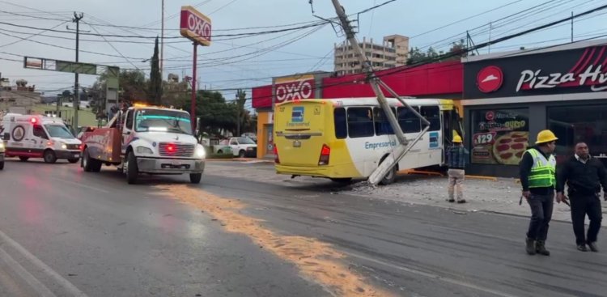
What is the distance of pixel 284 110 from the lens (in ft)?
53.9

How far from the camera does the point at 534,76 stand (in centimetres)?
1892

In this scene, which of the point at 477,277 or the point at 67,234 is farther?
the point at 67,234

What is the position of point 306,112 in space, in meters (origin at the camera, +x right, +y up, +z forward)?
(0.09, 1.09, 15.66)

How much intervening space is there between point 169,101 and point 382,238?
55.2 metres

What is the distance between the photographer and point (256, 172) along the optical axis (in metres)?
22.7

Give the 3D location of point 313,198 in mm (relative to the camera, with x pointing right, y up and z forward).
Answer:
(272, -1348, 13680)

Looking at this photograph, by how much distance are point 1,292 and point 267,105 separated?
26898 millimetres

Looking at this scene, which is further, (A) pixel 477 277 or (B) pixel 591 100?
(B) pixel 591 100

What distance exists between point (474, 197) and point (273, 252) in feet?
29.7

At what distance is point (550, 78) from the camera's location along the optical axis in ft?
60.8

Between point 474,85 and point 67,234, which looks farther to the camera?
point 474,85

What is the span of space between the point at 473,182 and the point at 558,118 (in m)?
3.98

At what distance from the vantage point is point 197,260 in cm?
636

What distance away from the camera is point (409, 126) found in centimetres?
1758

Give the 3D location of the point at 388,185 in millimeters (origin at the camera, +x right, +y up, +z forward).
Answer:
(2824, -1231, 16844)

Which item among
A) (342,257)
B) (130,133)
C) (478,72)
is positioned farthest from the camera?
(478,72)

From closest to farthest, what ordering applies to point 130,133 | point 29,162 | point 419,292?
point 419,292 < point 130,133 < point 29,162

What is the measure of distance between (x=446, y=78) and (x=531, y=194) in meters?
15.3

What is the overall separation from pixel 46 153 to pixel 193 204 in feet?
57.3

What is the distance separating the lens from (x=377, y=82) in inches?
666

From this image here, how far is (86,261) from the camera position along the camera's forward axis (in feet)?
20.3

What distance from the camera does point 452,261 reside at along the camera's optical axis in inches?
263
